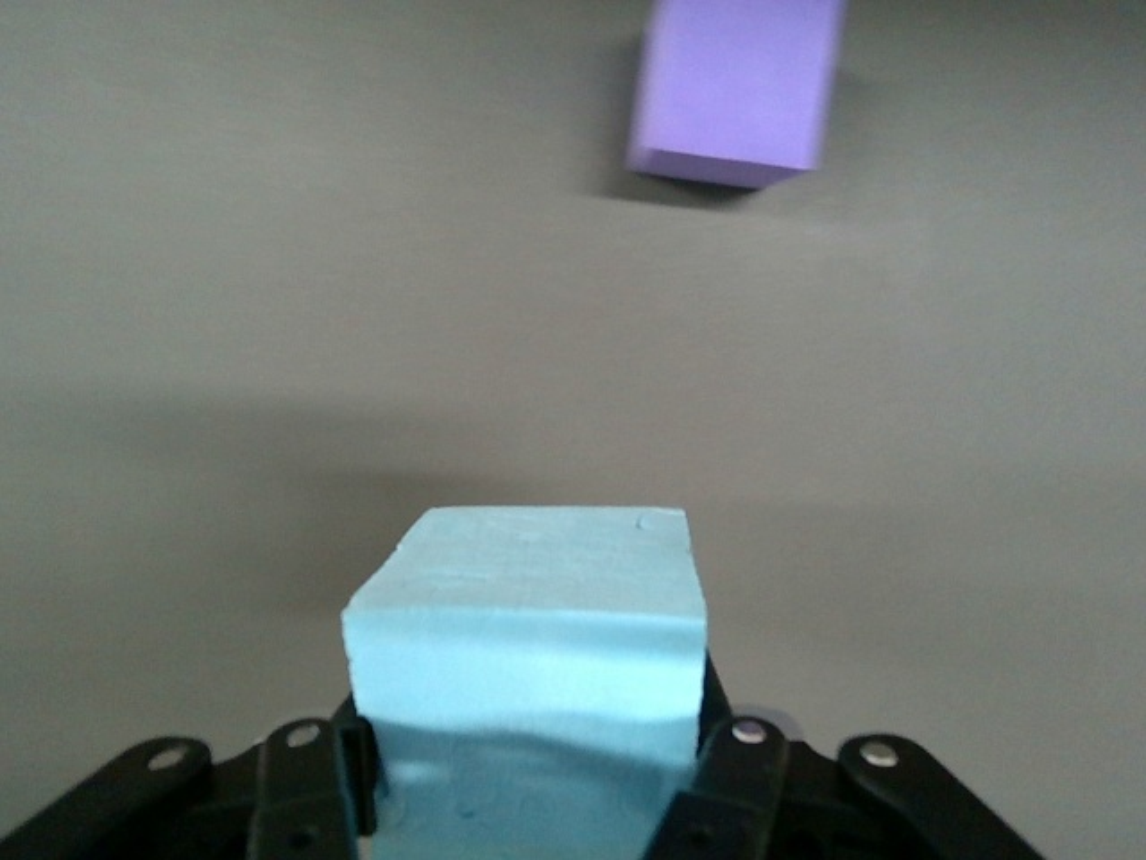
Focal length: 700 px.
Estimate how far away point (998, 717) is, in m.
0.370
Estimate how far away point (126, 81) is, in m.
0.293
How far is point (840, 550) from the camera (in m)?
0.347
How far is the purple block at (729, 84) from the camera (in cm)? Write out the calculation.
Real span: about 6.8 cm
Endpoints: (641, 71), (827, 99)
Span in the image = sqrt((827 - 641)^2 + (99 - 71)^2) = 188 px
Distance from the camera = focal length * real span / span in the image = 700 * 6.8 / 188 = 25.3 cm
